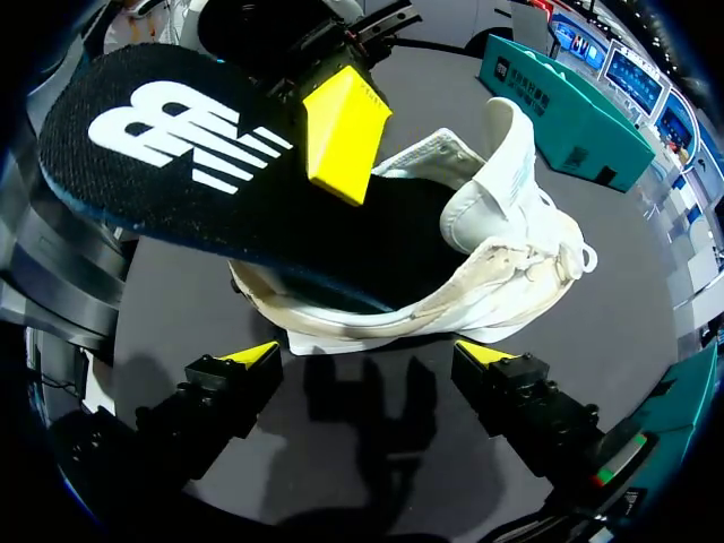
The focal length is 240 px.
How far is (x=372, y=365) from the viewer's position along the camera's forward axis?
0.171m

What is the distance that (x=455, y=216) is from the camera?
88 millimetres

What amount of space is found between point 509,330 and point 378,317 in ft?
0.432

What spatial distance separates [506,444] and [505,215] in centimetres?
19.3

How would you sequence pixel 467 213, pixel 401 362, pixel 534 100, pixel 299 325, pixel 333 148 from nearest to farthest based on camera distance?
pixel 333 148, pixel 467 213, pixel 299 325, pixel 401 362, pixel 534 100

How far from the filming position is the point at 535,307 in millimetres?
142

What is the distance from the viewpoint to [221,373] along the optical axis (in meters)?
0.062

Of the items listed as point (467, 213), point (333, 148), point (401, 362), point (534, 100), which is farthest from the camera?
point (534, 100)

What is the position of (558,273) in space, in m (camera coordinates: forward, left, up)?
(0.140, -0.145, -0.010)

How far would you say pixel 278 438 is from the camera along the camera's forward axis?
141 mm

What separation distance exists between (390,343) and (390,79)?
1.591ft

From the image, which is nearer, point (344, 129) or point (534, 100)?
point (344, 129)

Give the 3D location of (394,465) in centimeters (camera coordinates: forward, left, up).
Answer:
(13.3, -2.1, -15.7)

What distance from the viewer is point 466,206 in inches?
3.29

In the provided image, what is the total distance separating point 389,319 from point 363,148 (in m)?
0.068

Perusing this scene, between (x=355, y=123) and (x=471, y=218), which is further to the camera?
(x=471, y=218)

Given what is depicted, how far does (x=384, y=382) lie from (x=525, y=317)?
11.8 centimetres

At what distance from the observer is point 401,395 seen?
160 mm

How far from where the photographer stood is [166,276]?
201 millimetres

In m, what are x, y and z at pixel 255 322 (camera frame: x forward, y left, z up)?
(0.184, 0.095, -0.053)

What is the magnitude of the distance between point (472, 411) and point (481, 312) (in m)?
0.097

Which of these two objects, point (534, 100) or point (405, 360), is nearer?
point (405, 360)

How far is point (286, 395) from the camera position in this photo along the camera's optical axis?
0.158 metres
